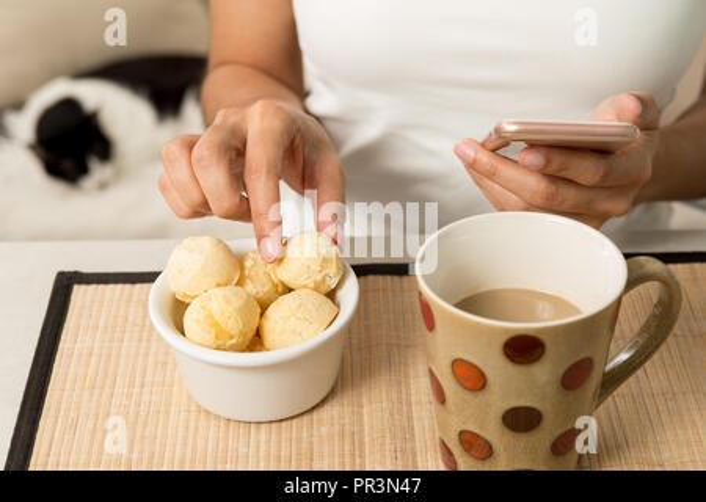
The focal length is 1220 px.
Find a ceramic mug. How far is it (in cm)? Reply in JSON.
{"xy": [529, 360], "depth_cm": 51.7}
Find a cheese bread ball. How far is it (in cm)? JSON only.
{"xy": [295, 319], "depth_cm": 59.5}
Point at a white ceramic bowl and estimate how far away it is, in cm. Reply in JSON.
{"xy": [261, 369], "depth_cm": 58.8}
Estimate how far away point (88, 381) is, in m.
0.643
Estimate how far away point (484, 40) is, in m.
0.806
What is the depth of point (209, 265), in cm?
61.3
